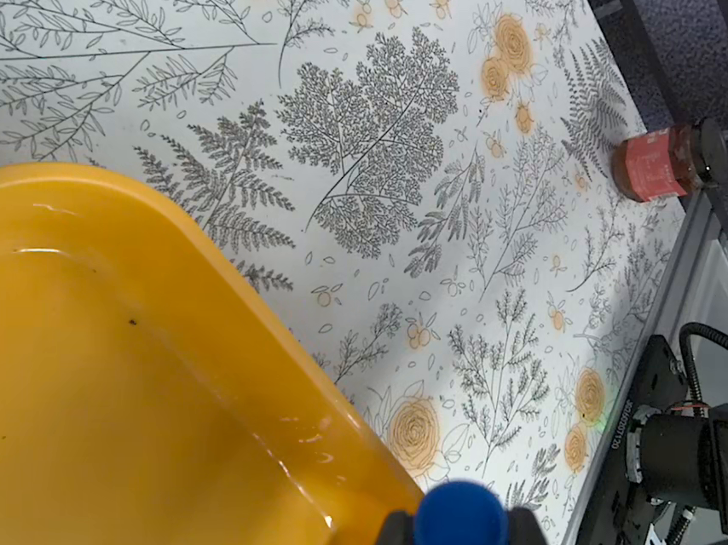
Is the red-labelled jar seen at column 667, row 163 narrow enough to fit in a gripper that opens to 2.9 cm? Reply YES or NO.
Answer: NO
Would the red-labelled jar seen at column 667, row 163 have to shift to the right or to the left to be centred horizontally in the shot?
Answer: left
